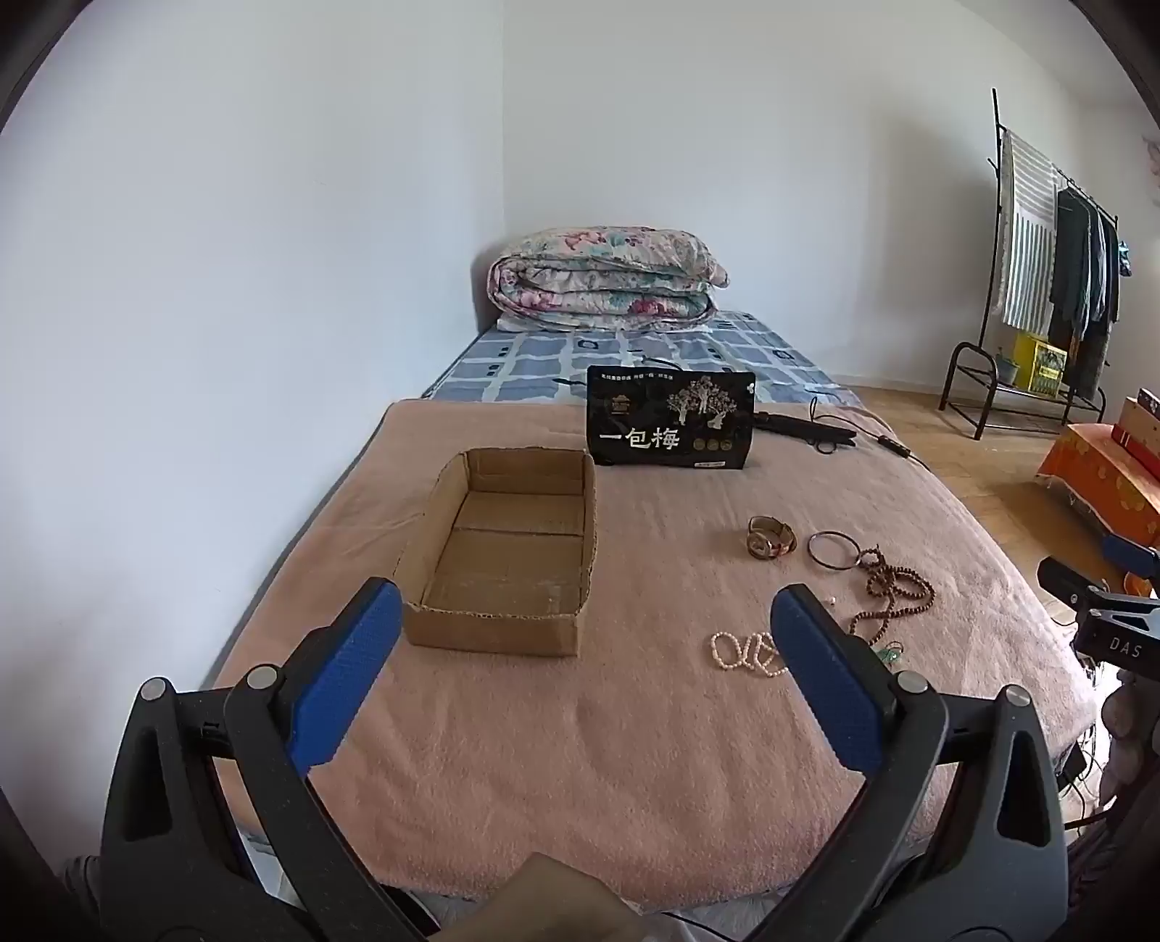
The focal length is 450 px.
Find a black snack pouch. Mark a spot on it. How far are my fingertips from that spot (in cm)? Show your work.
Where the fingertips would meet: at (580, 573), depth ≈ 13.1 cm
Black snack pouch: at (646, 414), depth ≈ 61.3 cm
Ahead = object depth - fingertip depth = 61.3 - 13.1 = 48.2 cm
Right of the fingertips ≈ 9.0 cm
Down from the fingertips ≈ -9.4 cm
Distance = √(ahead² + right² + down²) = √(48.2² + 9.0² + (-9.4)²) = 49.9 cm
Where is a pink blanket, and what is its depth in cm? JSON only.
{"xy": [670, 777], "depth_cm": 26.2}
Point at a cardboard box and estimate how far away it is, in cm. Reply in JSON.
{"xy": [493, 570], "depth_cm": 45.1}
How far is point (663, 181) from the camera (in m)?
1.535
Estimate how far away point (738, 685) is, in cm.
32.9
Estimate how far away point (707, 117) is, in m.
1.375
